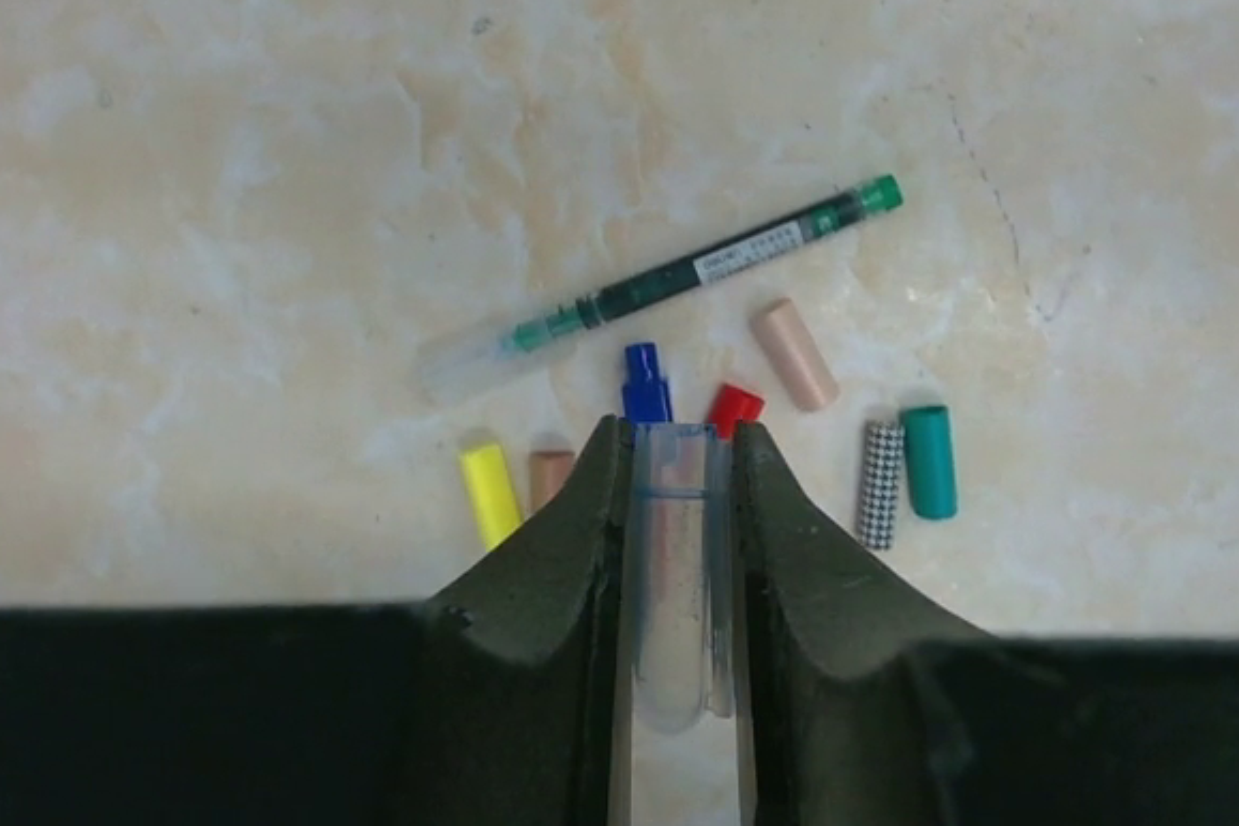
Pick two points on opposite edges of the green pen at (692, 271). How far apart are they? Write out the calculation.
True span ≈ 14.4 cm
Opposite edges: (420, 383), (897, 187)
Apparent span = √((897 − 420)² + (383 − 187)²) = 516 px
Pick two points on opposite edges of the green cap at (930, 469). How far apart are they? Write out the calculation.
True span ≈ 3.2 cm
Opposite edges: (924, 406), (935, 519)
Apparent span = √((935 − 924)² + (519 − 406)²) = 114 px
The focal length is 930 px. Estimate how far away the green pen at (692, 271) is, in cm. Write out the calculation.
Distance from the camera = focal length × true span ÷ apparent span = 930 × 14.4 ÷ 516 = 26.0 cm
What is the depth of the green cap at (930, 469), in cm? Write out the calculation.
Distance from the camera = focal length × true span ÷ apparent span = 930 × 3.2 ÷ 114 = 26.1 cm
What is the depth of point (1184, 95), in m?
0.250
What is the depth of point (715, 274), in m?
0.250
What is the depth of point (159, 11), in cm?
25.6
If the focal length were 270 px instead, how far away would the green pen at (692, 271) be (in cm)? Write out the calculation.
Distance from the camera = focal length × true span ÷ apparent span = 270 × 14.4 ÷ 516 = 7.5 cm
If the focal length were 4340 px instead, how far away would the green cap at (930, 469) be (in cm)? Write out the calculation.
Distance from the camera = focal length × true span ÷ apparent span = 4340 × 3.2 ÷ 114 = 121.8 cm
